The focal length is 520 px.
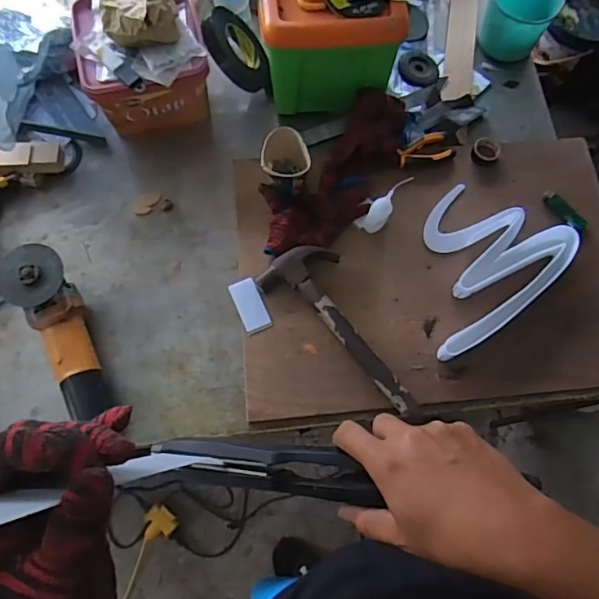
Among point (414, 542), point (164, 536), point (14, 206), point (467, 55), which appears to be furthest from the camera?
point (164, 536)

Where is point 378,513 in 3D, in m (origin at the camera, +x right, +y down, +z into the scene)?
(0.058, 0.158, 0.379)

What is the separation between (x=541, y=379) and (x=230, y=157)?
0.606 m

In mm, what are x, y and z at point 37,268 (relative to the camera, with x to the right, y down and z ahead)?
(-346, -41, 693)

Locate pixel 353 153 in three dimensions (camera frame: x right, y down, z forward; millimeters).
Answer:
(85, -230, 805)

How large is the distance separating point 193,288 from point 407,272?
32.6cm

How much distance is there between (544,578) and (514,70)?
0.872 meters

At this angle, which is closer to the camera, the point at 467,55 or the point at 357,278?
the point at 357,278

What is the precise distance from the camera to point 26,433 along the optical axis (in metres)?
0.248

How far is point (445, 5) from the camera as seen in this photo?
964mm

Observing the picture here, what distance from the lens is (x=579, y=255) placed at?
77.9cm

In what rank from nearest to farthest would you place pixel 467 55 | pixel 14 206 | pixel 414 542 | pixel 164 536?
pixel 414 542, pixel 14 206, pixel 467 55, pixel 164 536

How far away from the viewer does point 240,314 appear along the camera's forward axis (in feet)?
2.461

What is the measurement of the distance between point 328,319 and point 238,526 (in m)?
0.858

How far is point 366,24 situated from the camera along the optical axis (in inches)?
27.78

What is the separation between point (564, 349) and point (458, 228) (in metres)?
0.242

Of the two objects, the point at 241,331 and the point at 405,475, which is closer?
the point at 405,475

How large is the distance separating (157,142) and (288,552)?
1.041 m

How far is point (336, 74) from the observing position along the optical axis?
79.4 centimetres

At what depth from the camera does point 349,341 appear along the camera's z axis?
0.725 m

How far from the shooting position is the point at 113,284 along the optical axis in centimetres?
79.0

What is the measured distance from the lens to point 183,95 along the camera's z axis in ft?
2.675

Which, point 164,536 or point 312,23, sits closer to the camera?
point 312,23
